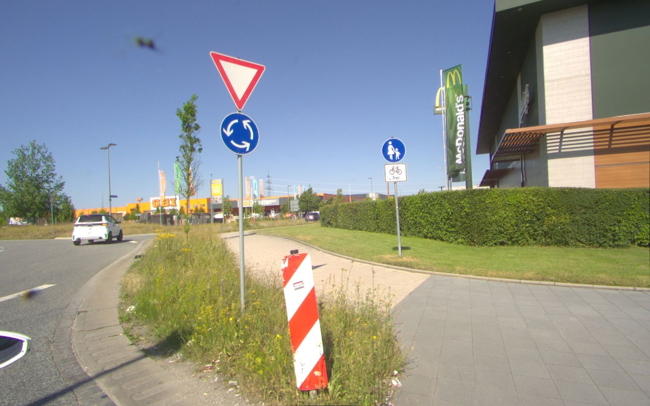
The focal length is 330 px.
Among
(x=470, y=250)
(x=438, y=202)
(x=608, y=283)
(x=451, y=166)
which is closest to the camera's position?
(x=608, y=283)

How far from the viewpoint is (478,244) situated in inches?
396

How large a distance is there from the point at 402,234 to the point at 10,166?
48914 mm

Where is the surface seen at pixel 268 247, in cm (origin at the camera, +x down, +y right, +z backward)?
(137, -214, -1245)

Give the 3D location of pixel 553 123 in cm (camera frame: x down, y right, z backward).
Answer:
(-344, 947, -1383)

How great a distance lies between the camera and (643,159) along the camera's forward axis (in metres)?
12.7

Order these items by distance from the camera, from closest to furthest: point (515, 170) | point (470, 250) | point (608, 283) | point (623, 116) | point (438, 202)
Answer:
point (608, 283) < point (470, 250) < point (438, 202) < point (623, 116) < point (515, 170)

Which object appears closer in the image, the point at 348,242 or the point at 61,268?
the point at 61,268

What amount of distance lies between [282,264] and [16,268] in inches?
272

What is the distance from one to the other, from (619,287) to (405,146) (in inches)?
188

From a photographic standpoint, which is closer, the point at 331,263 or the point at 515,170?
the point at 331,263

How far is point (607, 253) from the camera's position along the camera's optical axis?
7.92 metres

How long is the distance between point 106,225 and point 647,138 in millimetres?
23340

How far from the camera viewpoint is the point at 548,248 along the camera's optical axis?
8.88 m

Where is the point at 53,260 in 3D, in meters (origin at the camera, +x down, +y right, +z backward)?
(1.50, -8.35, -10.20)

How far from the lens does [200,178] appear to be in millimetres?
14913

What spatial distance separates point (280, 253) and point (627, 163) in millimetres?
13654

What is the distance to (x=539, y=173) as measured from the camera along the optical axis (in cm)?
1585

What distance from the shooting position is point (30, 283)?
22.4 ft

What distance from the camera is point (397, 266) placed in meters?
7.50

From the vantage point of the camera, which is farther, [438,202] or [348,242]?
[348,242]

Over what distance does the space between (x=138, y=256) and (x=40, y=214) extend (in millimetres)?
42209

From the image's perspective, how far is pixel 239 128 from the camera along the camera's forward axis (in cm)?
477
